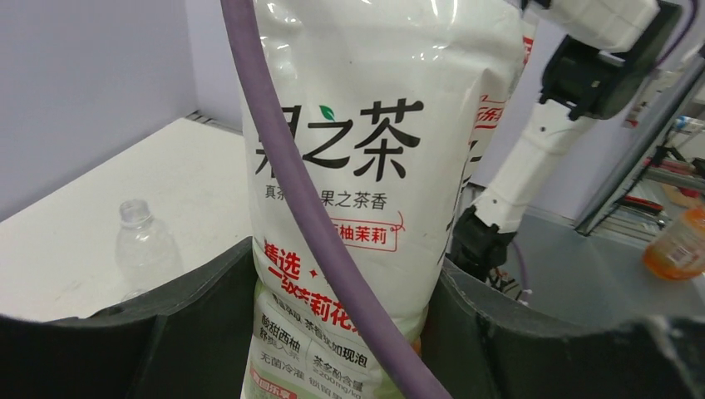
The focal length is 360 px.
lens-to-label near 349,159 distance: 8.7 centimeters
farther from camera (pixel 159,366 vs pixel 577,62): Pixel 577,62
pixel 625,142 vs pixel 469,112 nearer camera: Pixel 469,112
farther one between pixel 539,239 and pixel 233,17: Pixel 539,239
